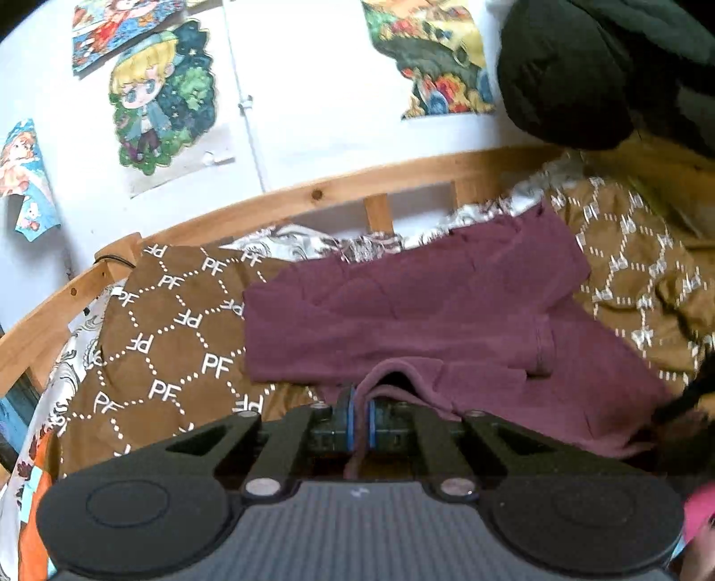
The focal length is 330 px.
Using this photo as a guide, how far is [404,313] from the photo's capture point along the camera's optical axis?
0.42 m

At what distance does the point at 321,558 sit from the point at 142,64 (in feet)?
2.75

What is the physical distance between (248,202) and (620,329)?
2.084 ft

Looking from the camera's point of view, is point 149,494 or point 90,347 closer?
point 149,494

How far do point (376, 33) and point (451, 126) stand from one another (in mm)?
270

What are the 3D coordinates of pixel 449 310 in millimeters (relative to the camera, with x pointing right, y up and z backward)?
(112, -1, -413)

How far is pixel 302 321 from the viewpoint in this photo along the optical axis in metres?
0.43

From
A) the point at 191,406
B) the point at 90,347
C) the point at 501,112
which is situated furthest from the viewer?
the point at 501,112

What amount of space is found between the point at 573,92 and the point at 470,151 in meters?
0.29

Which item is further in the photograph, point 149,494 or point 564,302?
point 564,302

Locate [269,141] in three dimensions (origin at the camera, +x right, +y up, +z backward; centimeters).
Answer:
(-18.7, 34.2, -59.4)

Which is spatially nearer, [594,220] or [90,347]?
[90,347]

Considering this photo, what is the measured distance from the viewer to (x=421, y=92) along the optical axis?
0.60 metres

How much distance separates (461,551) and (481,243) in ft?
1.61

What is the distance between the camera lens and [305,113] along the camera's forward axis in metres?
0.58

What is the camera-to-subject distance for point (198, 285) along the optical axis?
16.95 inches

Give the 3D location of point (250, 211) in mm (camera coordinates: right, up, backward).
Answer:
(-209, 186, -586)

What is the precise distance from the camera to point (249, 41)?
1.595 feet

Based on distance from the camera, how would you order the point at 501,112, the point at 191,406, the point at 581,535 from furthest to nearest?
the point at 501,112
the point at 191,406
the point at 581,535

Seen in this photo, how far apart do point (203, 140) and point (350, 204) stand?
1.111 ft

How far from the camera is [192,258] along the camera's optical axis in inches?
17.90

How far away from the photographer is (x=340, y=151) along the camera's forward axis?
2.060 feet

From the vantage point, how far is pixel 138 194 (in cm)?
57.1
